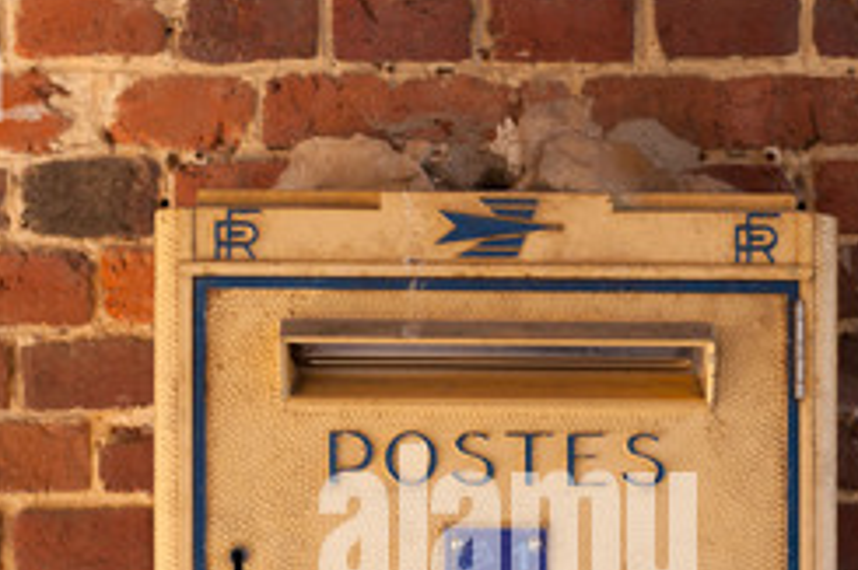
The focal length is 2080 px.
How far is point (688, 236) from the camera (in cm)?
144.6
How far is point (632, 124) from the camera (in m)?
1.634
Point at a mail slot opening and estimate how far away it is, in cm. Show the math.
Position in the image: (499, 361)
Endpoints: (285, 358), (716, 361)
Size in pixels = sqrt((716 - 285)**2 + (361 - 358)**2) = 431 px
Actual size ~ 30.0 cm
Distance = focal length * actual size / size in pixels = 2080 * 30.0 / 431 = 144.8 cm
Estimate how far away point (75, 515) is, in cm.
164.2
